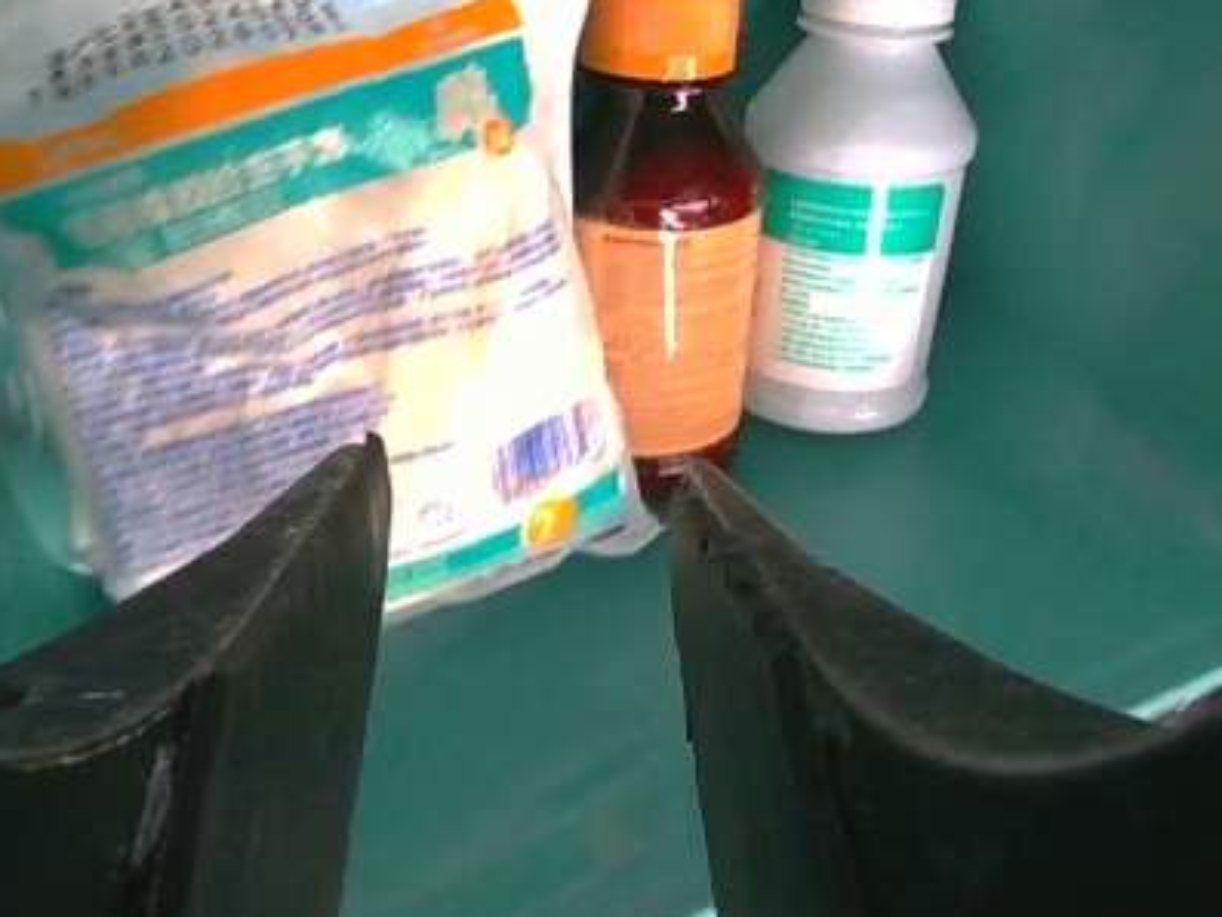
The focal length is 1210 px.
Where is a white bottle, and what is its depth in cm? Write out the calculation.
Pixel: (863, 140)
Endpoints: (771, 178), (961, 178)
Size in pixels = 961 - 771 = 190 px
True size ≈ 3.6 cm
Depth = focal length * true size / size in pixels = 1210 * 3.6 / 190 = 22.9 cm
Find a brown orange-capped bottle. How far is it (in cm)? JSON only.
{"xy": [666, 170], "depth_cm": 21.5}
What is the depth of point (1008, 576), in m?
0.221
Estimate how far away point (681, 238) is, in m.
0.217
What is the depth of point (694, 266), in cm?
22.0
